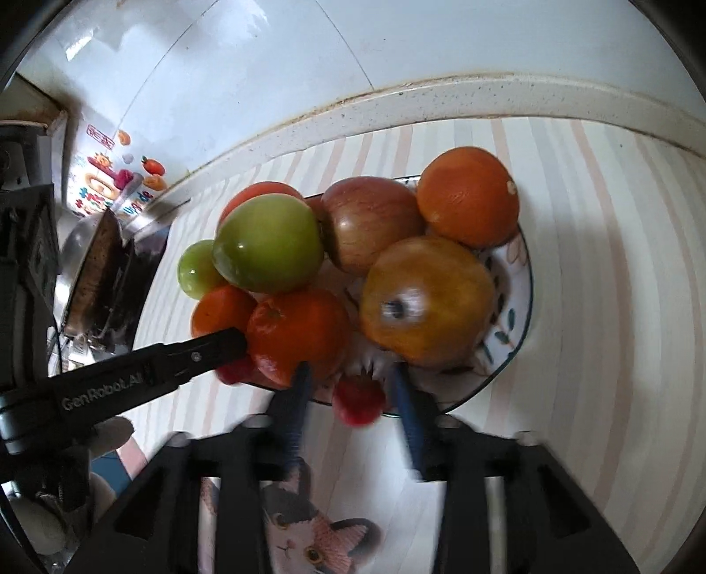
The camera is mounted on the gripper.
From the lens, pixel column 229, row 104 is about 25.6 cm away.
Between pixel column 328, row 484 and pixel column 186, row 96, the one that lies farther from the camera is pixel column 186, row 96.
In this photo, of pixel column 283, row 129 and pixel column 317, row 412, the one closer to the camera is pixel column 317, row 412.
